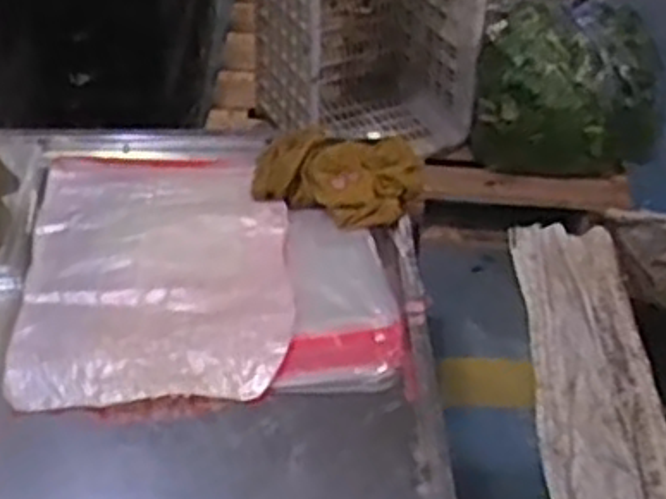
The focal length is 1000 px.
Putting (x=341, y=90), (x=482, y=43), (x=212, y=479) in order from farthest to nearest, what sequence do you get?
(x=341, y=90)
(x=482, y=43)
(x=212, y=479)

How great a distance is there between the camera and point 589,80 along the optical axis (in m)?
2.012

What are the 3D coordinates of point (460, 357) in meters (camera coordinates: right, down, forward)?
(0.255, 0.216, 2.037)

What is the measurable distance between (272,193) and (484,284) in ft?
3.352

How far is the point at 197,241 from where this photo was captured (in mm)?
1077

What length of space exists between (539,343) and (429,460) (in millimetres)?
408

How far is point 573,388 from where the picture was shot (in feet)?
3.879

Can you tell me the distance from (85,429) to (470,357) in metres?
1.214

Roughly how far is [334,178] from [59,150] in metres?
0.370

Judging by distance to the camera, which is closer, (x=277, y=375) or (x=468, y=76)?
(x=277, y=375)

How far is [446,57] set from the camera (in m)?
2.148

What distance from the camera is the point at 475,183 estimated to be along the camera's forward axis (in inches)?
87.52

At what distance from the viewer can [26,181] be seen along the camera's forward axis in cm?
117.5

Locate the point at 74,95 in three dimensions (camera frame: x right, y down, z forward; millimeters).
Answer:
(-506, -302, 1929)

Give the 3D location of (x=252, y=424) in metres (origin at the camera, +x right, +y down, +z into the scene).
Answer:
(-0.076, 0.163, 0.936)

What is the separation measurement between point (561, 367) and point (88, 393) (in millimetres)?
572

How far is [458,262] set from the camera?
214.4 cm

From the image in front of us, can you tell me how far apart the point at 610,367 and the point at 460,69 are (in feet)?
3.534

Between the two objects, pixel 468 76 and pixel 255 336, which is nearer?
pixel 255 336

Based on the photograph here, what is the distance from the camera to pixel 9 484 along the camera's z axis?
85.2 centimetres

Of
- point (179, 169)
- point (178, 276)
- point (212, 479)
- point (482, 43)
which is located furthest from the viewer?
point (482, 43)

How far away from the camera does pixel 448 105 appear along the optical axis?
2.195 meters

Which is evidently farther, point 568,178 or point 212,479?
point 568,178
